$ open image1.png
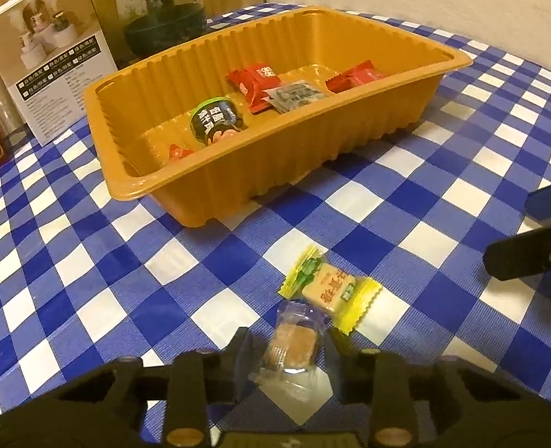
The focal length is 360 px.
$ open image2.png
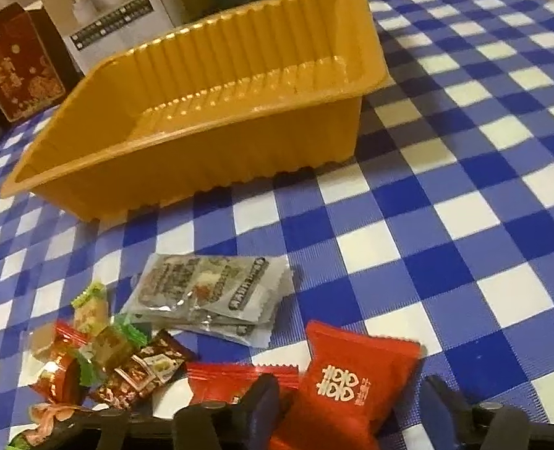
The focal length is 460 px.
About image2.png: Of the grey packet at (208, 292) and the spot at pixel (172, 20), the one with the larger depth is the spot at pixel (172, 20).
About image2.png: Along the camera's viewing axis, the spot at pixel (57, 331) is 245 mm out.
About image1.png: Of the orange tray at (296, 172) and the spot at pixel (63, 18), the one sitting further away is the spot at pixel (63, 18).
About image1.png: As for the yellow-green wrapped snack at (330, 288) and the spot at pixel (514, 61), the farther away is the spot at pixel (514, 61).
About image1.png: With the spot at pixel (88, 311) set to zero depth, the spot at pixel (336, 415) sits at -54 mm.
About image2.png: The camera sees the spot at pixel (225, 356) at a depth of 213 mm.
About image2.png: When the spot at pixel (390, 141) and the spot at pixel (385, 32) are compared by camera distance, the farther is the spot at pixel (385, 32).
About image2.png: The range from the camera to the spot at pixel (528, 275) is 188 mm.
